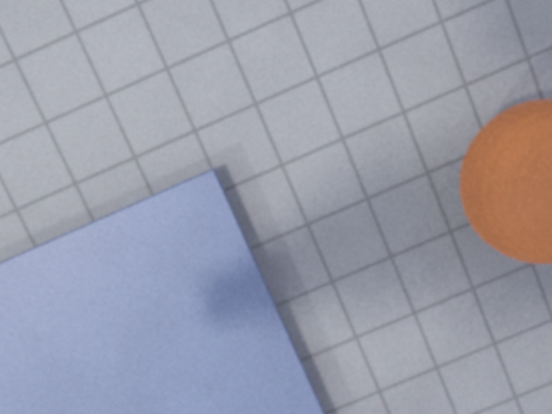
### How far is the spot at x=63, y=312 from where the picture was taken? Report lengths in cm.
19.1 cm.

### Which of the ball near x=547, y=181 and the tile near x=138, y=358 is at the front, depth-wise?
The ball.

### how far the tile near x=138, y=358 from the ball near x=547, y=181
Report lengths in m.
0.112 m.

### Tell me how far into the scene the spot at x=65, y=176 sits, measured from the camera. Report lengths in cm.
19.4 cm.

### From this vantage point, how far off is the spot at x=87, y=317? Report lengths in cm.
19.1 cm.

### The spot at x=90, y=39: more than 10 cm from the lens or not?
Yes.

